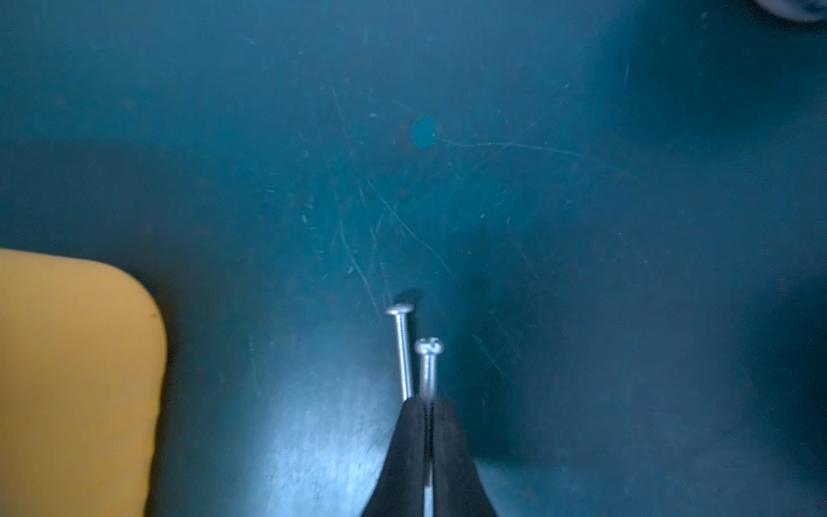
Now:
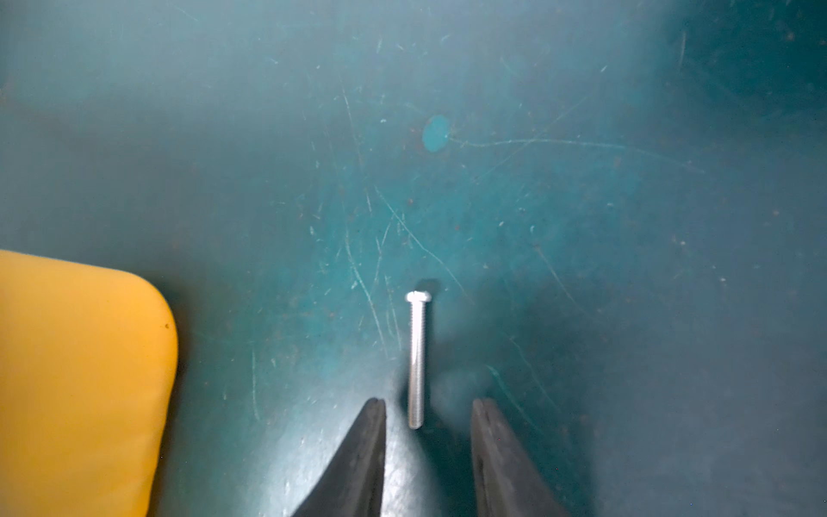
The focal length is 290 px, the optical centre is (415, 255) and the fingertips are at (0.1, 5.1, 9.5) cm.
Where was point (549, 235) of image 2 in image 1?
[522, 226]
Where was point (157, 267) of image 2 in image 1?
[135, 256]
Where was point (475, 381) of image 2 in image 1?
[461, 346]
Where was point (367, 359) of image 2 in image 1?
[366, 335]
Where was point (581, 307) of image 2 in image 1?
[545, 284]
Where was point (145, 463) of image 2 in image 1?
[144, 448]
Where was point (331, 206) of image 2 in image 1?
[323, 196]
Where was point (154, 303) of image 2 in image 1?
[137, 293]
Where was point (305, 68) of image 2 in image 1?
[288, 55]
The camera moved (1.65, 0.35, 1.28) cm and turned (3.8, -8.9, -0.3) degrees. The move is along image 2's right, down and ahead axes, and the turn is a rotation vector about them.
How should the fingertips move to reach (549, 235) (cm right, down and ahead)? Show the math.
Same point in image 1: (522, 226)
Lens distortion: small
Without the rotation = (522, 226) rotated by (-3.8, 8.9, 0.3) degrees = (576, 245)
Disparity in x = 576 - 549 = 27 px
Pixels from centre = 576 - 415 = 161 px
Depth = (focal length * move right - pixels from centre * move ahead) / disparity = (290 * 1.65 - 161 * 1.28) / 27 = (478.5 - 206.08) / 27 = 272.42 / 27 = 10.1 cm
Right of the camera = (x - centre x) * depth / focal length = (549 - 415) * 10.1 / 290 = 4.7 cm
Down from the camera = (y - centre y) * depth / focal length = (235 - 255) * 10.1 / 290 = -0.7 cm
From the fingertips = (right, down, depth) - fingertips = (4.7, -0.7, 10.1) - (0.1, 5.1, 9.5) = (4.6, -5.8, 0.6) cm
If I closed now, would that point be between the fingertips? no
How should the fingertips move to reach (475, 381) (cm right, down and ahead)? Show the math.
Same point in image 1: (461, 346)
Lens distortion: small
Without the rotation = (461, 346) rotated by (-3.8, 8.9, 0.3) degrees = (510, 372)
Disparity in x = 510 - 475 = 35 px
Pixels from centre = 510 - 415 = 95 px
Depth = (focal length * move right - pixels from centre * move ahead) / disparity = (290 * 1.65 - 95 * 1.28) / 35 = (478.5 - 121.6) / 35 = 356.9 / 35 = 10.2 cm
Right of the camera ~ 2.1 cm
Down from the camera ~ 4.1 cm
From the fingertips = (right, down, depth) - fingertips = (2.1, 4.1, 10.2) - (0.1, 5.1, 9.5) = (2.0, -1.0, 0.7) cm
If I closed now, would that point be between the fingertips? maybe
